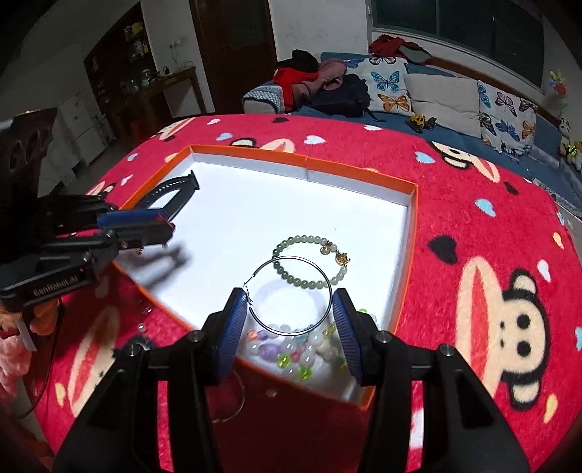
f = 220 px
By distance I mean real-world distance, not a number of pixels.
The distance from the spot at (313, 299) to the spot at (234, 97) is 260.9cm.
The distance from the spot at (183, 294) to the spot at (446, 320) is 21.6cm.
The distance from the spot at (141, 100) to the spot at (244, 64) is 109.3cm.
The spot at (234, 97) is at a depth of 209.7cm.
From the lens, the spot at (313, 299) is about 15.8cm away.
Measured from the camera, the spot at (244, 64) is 176.1cm away.
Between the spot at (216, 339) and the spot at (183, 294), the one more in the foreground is the spot at (216, 339).
